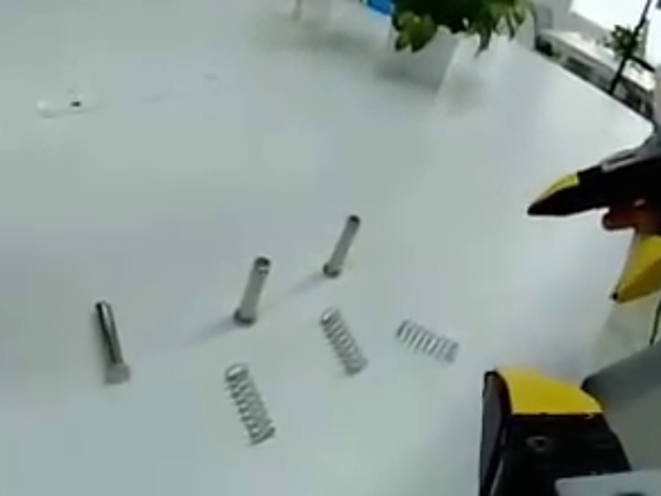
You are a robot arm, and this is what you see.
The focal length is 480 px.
[request] Between point (19,472) and point (132,143), which is at greater depth?
[reply] It's point (132,143).
[request] Estimate depth: point (340,5).
[reply] 1315 mm from the camera.
[request] Which of these is closer to the viewer: point (30,383) or point (490,164)?
[reply] Pretty sure it's point (30,383).
[request] From the camera, how far is point (168,354)?
[reply] Its depth is about 299 mm.
[request] Could you estimate how far point (331,23) is from the camera?
[reply] 1089 mm or so.
[request] So how far is point (490,164) from point (340,5)?
[reply] I'd say 888 mm.
